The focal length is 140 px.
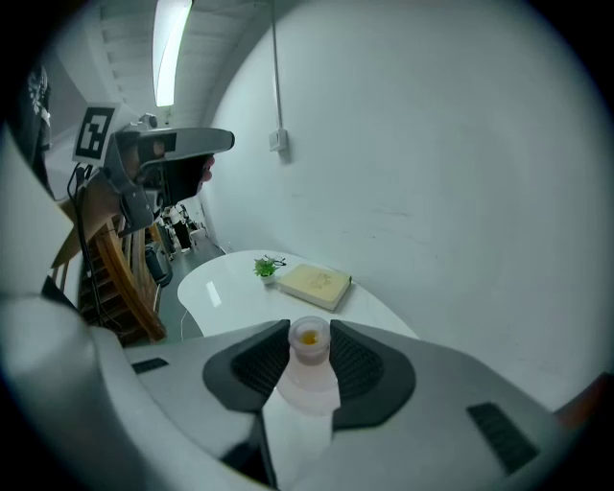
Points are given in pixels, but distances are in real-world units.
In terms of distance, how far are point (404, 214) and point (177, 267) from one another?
4103 mm

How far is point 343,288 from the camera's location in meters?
0.458

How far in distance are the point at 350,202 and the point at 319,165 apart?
0.622ft

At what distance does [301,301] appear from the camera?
1.547 feet

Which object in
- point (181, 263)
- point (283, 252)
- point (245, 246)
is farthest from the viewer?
point (181, 263)

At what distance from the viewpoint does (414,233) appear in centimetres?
34.9

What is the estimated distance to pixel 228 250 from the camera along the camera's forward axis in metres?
2.283

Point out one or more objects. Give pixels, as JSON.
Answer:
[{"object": "small container", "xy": [310, 350]}]

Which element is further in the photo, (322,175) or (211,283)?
(211,283)

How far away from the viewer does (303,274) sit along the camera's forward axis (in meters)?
0.533

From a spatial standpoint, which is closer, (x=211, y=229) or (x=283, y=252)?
(x=283, y=252)

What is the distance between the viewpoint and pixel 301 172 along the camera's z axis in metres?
0.578

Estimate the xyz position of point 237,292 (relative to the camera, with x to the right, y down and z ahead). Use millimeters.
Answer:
(-288, 187, 542)

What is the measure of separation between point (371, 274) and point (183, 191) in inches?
21.80

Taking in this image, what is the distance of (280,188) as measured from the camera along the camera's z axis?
2.344ft

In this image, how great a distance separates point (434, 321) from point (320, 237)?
534 millimetres

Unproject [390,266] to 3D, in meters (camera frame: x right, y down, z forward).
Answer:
(0.269, 0.061, 0.432)

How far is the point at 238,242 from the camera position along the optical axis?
1.628 meters
